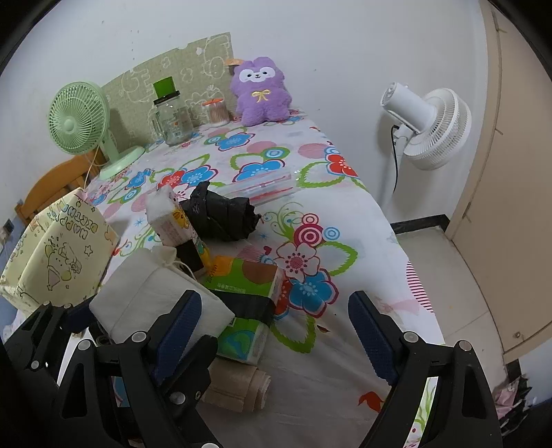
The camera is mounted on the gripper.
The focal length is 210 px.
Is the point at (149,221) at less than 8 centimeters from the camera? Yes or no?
no
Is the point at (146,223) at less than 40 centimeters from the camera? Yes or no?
yes
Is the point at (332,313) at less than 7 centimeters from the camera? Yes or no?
no
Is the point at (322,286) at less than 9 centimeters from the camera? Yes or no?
no
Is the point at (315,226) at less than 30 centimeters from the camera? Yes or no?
yes
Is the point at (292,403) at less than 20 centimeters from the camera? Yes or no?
yes
